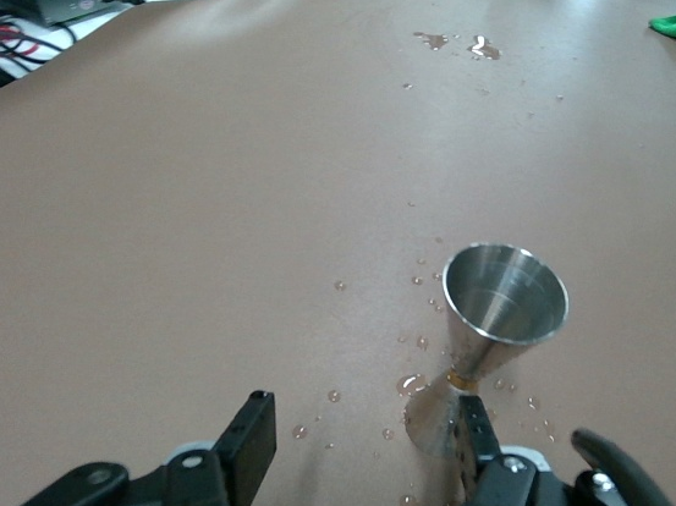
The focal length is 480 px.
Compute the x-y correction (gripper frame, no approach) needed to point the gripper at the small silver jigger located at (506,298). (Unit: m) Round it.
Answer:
0.06 m to the right, then 0.04 m up
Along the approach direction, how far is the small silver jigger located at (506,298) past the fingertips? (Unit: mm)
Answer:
around 35 mm
